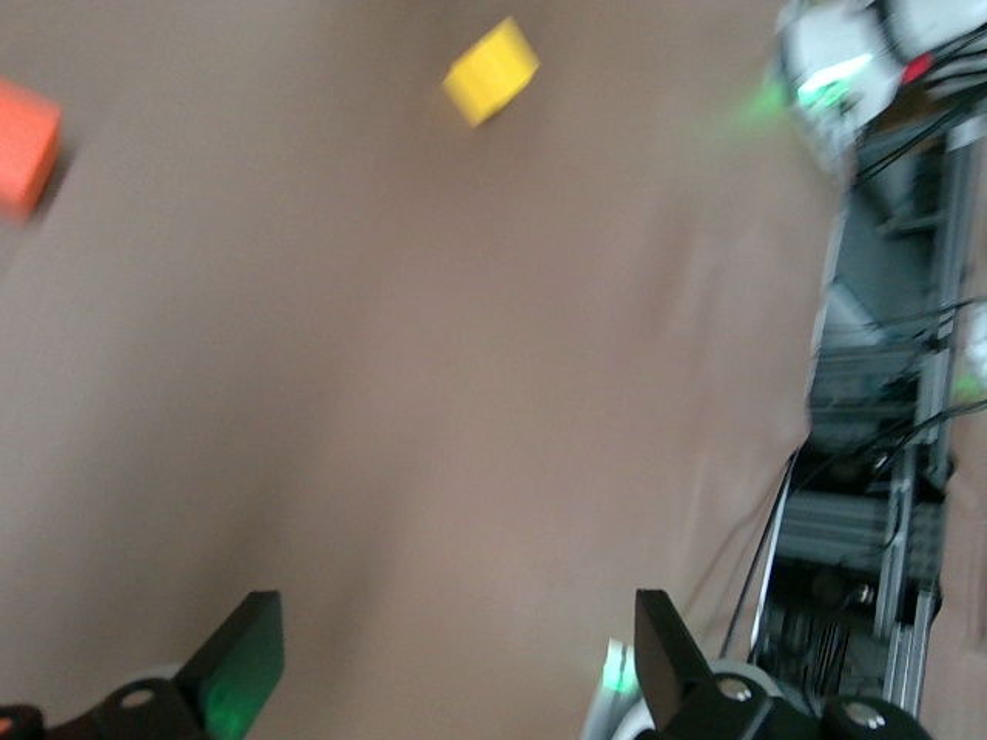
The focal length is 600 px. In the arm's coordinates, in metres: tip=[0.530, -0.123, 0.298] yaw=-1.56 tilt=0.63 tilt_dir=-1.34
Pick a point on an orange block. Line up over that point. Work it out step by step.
Orange block: at (28, 116)
Where the gripper would land: (227, 486)
Error right in the picture: about -0.110 m
Error up in the picture: about 0.216 m
Picture right, in the arm's axes = (cos(yaw), sin(yaw)) = (cos(-1.56), sin(-1.56)) = (0.011, -1.000)
Picture up, in the arm's axes = (-sin(yaw), cos(yaw)) = (1.000, 0.011)
Move = error right * picture right + error up * picture up = -0.110 * (0.011, -1.000) + 0.216 * (1.000, 0.011) = (0.215, 0.112) m
New position = tip + move = (0.530, -0.123) + (0.215, 0.112) = (0.745, -0.011) m
Length of the move = sqrt(0.215^2 + 0.112^2) = 0.242 m
Already lined up (within 0.02 m)? 0.242 >= 0.02, so no
